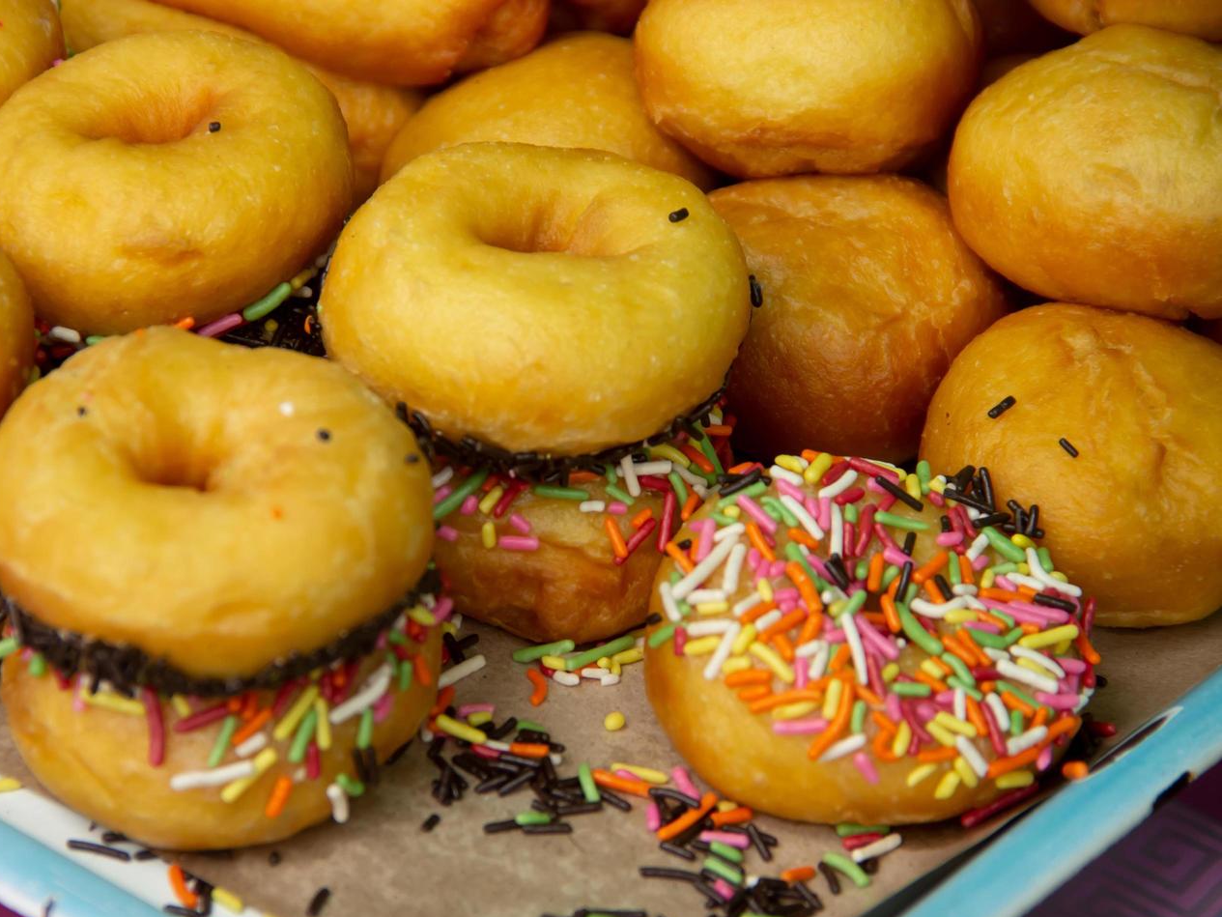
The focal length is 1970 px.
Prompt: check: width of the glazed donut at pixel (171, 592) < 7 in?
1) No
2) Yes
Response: 2) Yes

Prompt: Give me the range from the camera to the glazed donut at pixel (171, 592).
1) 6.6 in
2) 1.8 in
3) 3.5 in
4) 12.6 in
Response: 4) 12.6 in

